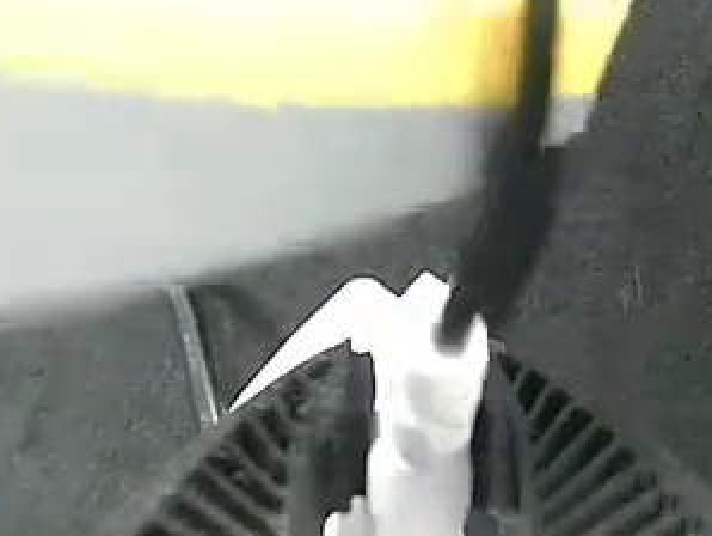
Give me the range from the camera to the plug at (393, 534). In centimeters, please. It's roughly 12.2 centimeters from the lens.
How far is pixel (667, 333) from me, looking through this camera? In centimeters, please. Its depth is about 19.0 centimeters.
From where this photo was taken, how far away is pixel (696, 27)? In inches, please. It's 7.8 inches away.
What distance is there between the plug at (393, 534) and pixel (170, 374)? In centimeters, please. Around 10.1 centimeters.
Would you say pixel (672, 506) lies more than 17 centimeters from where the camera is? No.
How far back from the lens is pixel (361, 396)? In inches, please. About 4.9 inches.
